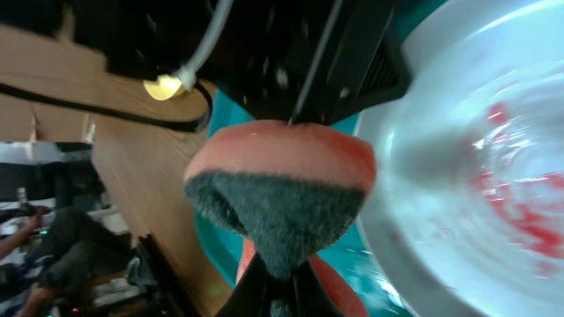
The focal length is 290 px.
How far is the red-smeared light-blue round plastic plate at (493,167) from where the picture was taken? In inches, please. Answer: The depth is 5.7 in.
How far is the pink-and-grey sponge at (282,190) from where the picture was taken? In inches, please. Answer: The depth is 2.9 in.
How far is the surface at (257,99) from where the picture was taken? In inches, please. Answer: The depth is 4.4 in.
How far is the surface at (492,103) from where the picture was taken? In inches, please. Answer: The depth is 5.6 in.
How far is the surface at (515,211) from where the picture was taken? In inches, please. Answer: The depth is 5.5 in.
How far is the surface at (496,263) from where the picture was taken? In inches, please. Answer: The depth is 5.6 in.
